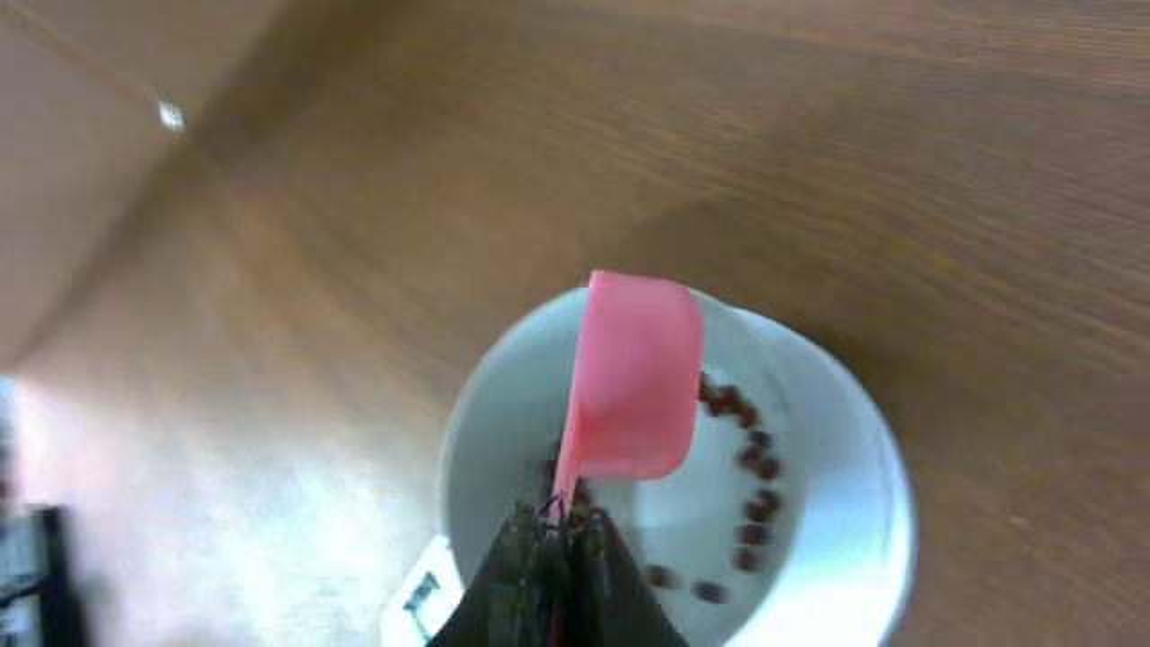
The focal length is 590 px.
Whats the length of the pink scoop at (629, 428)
4.0 cm
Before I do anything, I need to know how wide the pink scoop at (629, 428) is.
2.4 cm
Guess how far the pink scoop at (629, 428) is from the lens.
11.0 cm
